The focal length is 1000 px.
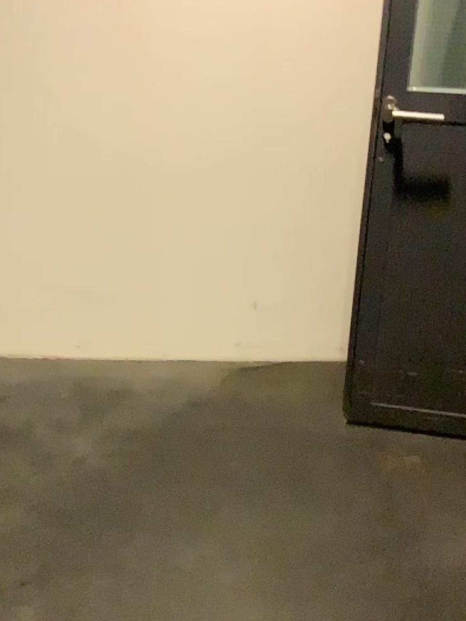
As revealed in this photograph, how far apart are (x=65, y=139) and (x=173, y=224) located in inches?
18.0

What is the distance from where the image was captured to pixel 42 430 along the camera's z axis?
312 cm

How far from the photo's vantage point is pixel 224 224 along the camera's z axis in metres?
3.46

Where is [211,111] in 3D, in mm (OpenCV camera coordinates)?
(-73, -646, 3313)

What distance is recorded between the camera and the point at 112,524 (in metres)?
2.66

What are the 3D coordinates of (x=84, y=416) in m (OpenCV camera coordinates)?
(-0.48, 0.34, 3.22)

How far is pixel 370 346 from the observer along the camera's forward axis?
3.12 m

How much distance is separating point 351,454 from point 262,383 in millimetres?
545

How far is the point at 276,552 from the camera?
256 centimetres

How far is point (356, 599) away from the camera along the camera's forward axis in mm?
2380

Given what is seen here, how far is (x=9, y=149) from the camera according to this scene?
3337 mm

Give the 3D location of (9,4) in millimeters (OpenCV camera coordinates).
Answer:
(-699, -954, 3162)

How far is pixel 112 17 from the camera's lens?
3.19m

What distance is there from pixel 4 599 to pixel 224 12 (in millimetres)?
1902

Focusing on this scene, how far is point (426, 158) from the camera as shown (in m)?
2.85
